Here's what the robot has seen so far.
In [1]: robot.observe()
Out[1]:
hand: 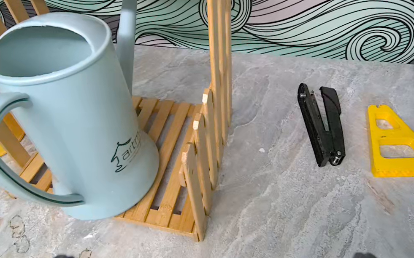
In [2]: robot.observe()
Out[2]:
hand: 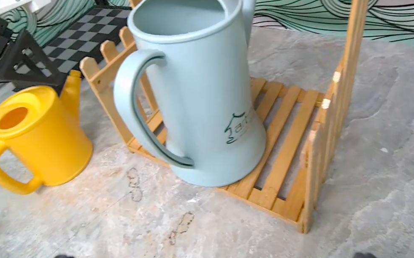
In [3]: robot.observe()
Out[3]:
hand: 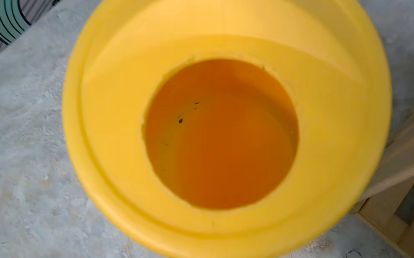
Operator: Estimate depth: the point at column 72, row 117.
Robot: It's roughly 0.074 meters from the lens.
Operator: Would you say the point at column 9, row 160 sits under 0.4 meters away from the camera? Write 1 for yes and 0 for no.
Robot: 1
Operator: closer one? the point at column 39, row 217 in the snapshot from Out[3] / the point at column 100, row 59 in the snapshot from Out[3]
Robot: The closer one is the point at column 100, row 59 in the snapshot from Out[3].
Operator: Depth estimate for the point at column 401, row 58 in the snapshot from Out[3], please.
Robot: About 0.292 meters.
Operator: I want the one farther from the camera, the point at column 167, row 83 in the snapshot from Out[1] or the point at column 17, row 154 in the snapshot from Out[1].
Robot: I think the point at column 167, row 83 in the snapshot from Out[1].
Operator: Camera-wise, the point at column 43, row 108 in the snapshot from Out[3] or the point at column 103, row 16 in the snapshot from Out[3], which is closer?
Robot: The closer one is the point at column 103, row 16 in the snapshot from Out[3].
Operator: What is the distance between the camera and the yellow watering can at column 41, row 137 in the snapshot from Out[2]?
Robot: Close to 0.401 meters.
